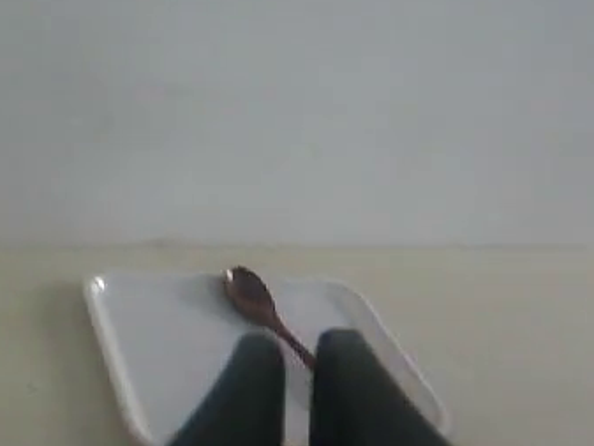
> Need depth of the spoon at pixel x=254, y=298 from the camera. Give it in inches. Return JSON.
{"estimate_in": 29.5}
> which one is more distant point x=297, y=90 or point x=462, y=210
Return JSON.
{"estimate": "point x=462, y=210"}
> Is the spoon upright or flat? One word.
Flat
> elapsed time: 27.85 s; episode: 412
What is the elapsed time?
27.85 s
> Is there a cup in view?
No, there isn't.
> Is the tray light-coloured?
Yes, it's white.
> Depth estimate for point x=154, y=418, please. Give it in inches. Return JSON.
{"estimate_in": 23.6}
